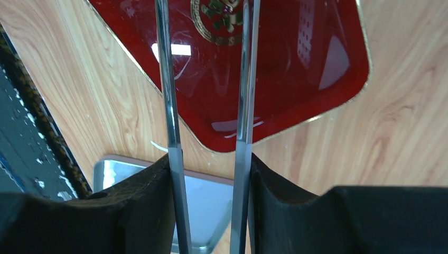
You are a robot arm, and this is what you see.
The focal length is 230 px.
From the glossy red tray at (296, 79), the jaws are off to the left as seen in the photo.
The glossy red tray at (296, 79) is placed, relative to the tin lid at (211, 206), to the right in this shot.
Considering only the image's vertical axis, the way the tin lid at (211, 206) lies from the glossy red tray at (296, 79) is down.
